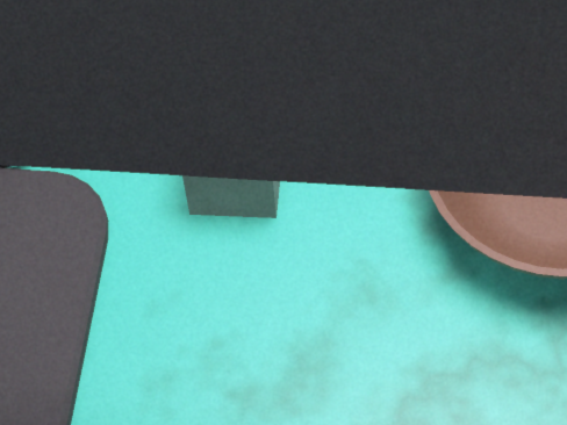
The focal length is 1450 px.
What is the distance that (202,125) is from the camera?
0.379 m

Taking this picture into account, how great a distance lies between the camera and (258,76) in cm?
35.9

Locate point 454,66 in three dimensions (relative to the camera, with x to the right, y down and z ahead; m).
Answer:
(0.041, -0.035, 0.348)

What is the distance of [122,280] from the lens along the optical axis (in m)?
0.548

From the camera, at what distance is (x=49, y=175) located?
563 millimetres

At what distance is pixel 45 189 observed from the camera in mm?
560

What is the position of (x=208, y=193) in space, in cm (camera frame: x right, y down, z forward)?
(-2.8, -0.7, 54.8)

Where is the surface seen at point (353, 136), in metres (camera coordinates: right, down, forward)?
(0.018, -0.020, 0.376)

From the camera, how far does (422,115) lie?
14.38 inches

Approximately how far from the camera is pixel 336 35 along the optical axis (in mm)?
343

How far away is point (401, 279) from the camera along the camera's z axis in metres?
0.542

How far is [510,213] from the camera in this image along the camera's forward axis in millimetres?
550
